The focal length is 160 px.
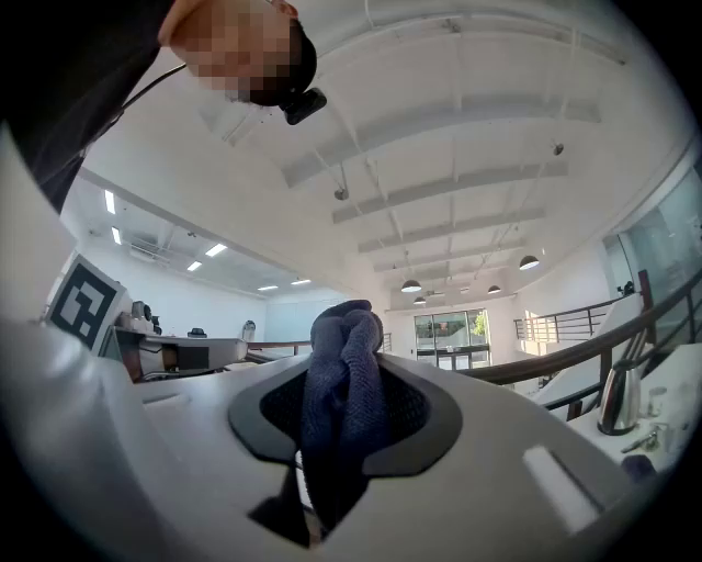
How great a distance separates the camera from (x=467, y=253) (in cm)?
452.8

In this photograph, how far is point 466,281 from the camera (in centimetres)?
594.2

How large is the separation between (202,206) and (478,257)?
6985 millimetres

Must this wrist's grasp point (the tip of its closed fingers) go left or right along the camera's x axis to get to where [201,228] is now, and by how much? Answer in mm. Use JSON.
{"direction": "left", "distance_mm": 1520}

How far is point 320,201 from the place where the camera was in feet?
10.379

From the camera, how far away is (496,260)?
15.770 feet

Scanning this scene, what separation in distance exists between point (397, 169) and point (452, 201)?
1.507 m

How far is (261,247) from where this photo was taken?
2.016 m

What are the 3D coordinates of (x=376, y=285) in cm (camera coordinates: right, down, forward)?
(103.9, 35.7, 639.3)

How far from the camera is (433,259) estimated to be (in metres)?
5.048

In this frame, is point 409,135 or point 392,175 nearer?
point 409,135

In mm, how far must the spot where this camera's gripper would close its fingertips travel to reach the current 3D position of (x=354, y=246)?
4652

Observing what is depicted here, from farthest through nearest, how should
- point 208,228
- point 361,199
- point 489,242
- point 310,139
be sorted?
point 489,242 > point 361,199 > point 310,139 > point 208,228

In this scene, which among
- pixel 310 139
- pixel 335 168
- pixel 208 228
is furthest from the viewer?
pixel 335 168

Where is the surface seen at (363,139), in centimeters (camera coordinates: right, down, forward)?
(18.1, -184.6, 184.9)

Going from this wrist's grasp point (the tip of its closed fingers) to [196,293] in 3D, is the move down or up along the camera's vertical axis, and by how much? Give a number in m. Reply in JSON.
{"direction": "down", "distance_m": 0.560}

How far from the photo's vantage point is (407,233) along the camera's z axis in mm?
4220

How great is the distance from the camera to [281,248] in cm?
232.8

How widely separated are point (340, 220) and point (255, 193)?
6.531ft

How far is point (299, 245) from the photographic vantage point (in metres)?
2.709

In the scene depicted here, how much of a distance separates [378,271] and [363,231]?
218.8 centimetres

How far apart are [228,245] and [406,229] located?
3.867m

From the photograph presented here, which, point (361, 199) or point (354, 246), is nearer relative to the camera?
point (361, 199)

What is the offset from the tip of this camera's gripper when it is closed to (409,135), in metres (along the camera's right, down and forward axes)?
(0.735, -1.785, 1.486)

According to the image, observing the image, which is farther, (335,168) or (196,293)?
(196,293)

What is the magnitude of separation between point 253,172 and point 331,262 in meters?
2.257

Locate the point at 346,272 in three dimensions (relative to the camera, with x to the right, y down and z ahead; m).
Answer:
(-0.106, -0.103, 4.187)
